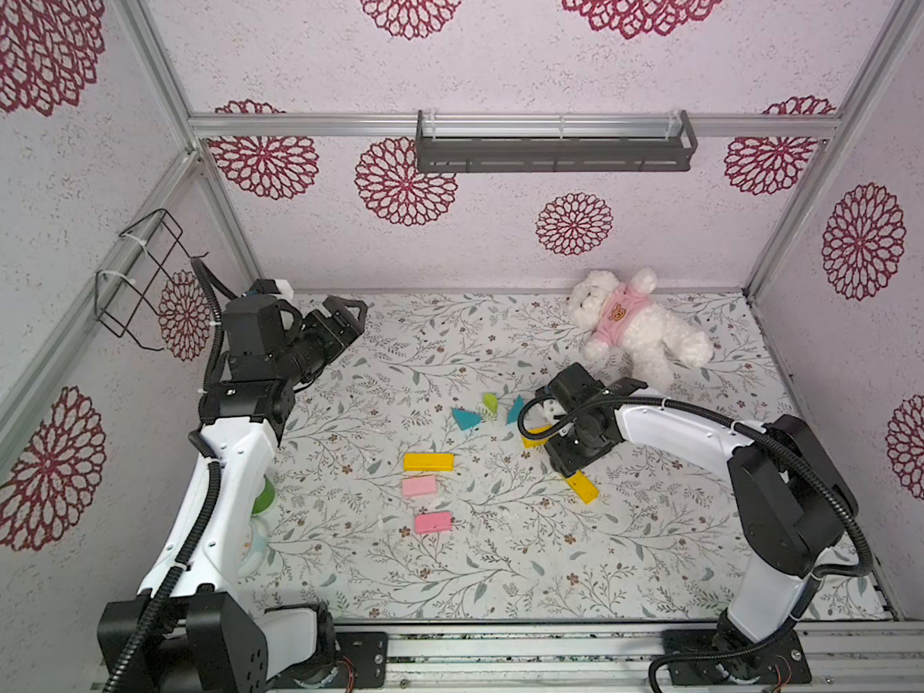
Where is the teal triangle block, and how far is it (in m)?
(467, 420), 1.022 m
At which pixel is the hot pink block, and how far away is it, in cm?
(442, 523), 88.0 cm
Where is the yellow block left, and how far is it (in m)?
(415, 462), 0.955 m
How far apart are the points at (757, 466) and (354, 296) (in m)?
0.962
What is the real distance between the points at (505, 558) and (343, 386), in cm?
47.4
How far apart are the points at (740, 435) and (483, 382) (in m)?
0.607
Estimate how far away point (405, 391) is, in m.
1.061
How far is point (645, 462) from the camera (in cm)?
95.9
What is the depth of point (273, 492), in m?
0.910
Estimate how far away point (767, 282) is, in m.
1.221
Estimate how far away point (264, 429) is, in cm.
52.8
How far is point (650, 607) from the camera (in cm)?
80.4
